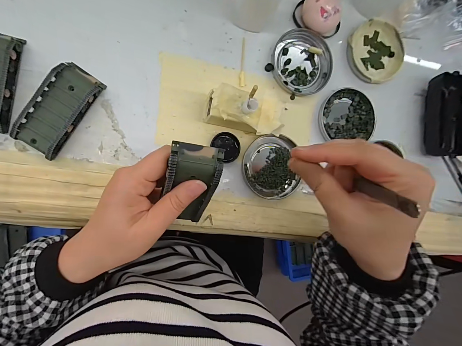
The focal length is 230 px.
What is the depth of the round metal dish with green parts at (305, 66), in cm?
28.6
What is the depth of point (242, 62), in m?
0.272
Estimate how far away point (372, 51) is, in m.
0.296
